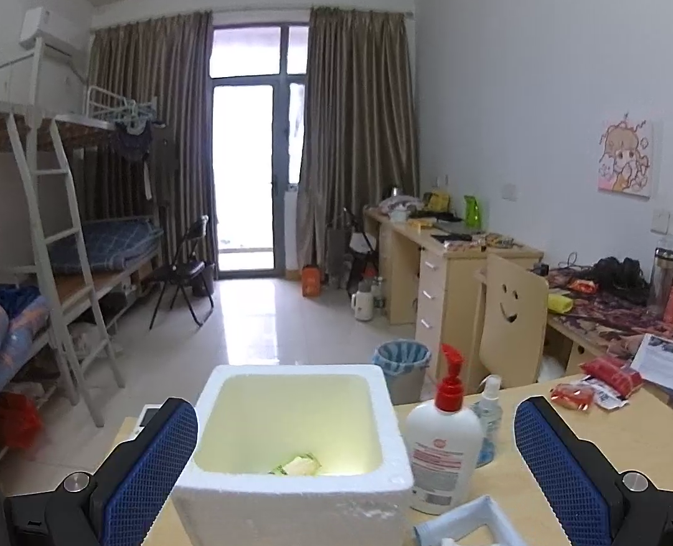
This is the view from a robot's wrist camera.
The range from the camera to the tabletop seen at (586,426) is 0.5 meters.
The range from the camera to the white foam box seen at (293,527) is 0.2 meters.
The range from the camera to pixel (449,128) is 2.8 meters.
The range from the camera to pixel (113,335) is 2.4 meters.
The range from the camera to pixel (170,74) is 3.1 meters.
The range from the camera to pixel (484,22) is 2.0 meters.
